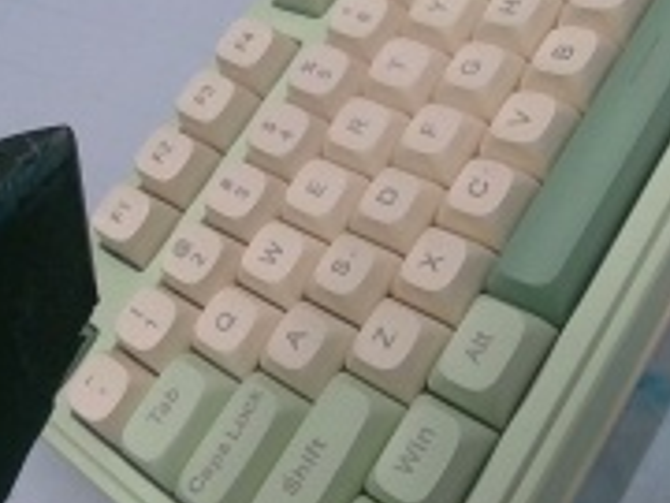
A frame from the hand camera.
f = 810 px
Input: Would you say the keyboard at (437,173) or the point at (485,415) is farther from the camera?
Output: keyboard at (437,173)
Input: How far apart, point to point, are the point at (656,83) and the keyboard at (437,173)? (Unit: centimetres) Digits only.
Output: 5.0
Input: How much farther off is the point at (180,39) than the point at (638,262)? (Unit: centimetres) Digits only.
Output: 14.3
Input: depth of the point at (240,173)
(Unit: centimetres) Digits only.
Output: 20.1
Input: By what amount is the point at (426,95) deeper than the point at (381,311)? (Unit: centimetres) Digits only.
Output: 2.6
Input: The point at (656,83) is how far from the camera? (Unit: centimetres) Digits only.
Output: 16.6
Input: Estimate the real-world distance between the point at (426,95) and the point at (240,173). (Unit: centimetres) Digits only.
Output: 5.0
